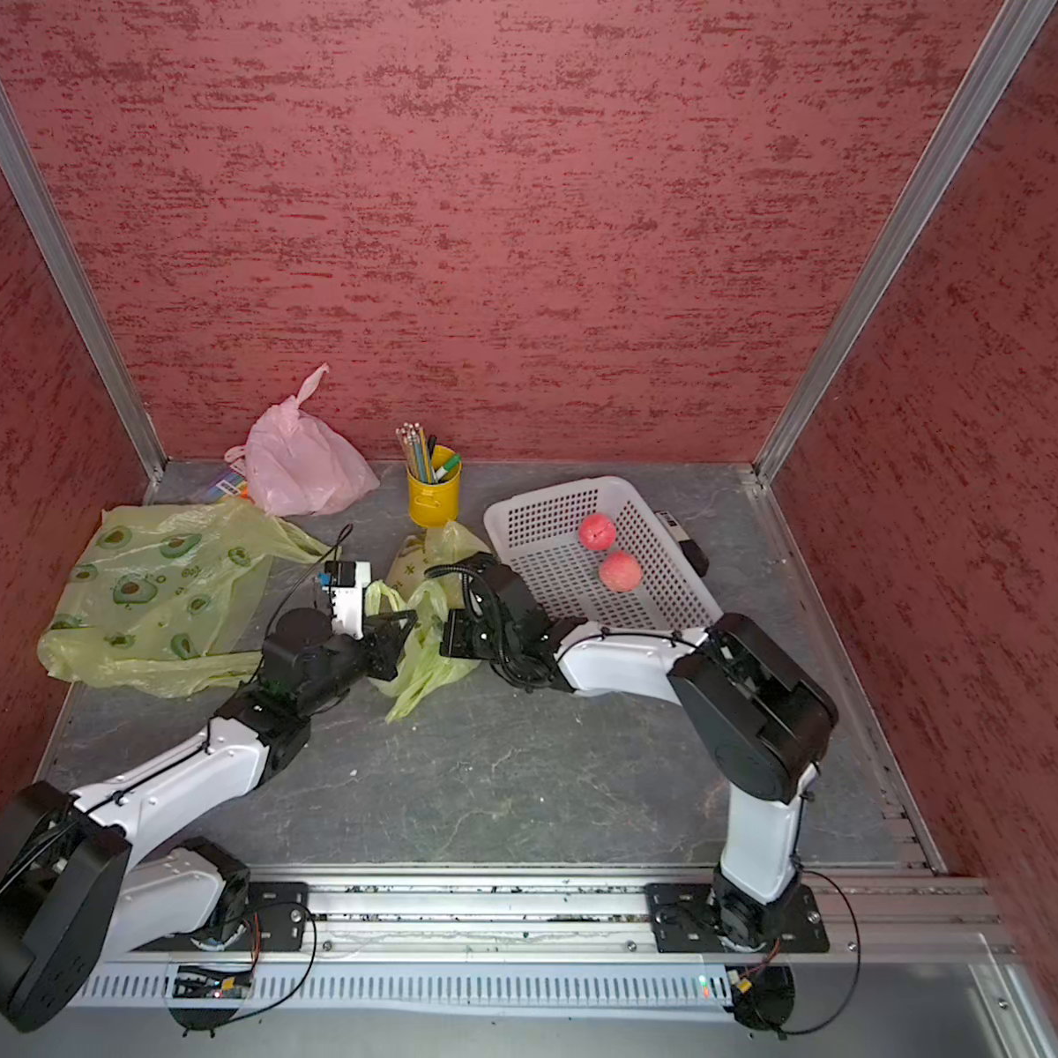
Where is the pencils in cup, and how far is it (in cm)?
(431, 462), 110.1 cm
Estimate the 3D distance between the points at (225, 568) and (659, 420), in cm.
81.3
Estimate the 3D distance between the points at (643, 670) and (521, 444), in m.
0.697
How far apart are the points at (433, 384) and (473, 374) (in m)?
0.072
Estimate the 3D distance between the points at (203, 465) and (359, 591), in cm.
63.1
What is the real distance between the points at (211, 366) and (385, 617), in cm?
59.8
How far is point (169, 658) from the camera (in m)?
0.924
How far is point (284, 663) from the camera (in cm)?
62.8
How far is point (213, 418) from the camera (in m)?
1.191
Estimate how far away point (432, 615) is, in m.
0.894
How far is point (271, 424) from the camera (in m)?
1.089
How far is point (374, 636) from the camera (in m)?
0.726
